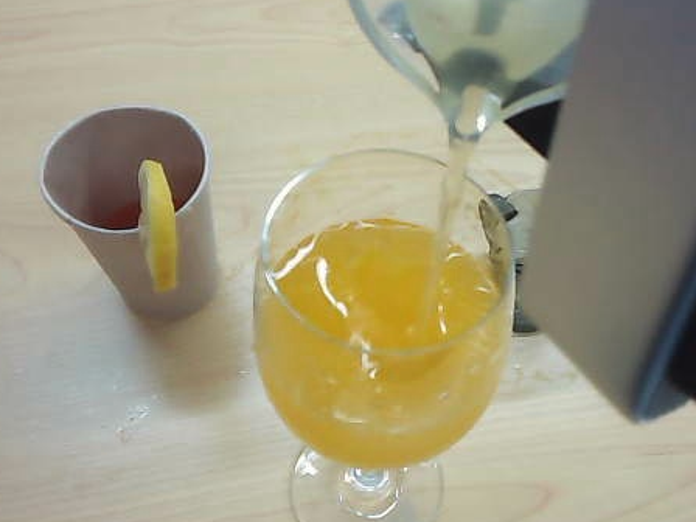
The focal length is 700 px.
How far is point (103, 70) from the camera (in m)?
0.473
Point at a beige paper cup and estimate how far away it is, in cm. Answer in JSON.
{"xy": [93, 159], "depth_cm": 34.3}
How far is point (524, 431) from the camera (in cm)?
36.6
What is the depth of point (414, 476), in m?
0.348
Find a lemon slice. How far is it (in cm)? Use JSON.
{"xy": [159, 232], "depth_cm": 27.1}
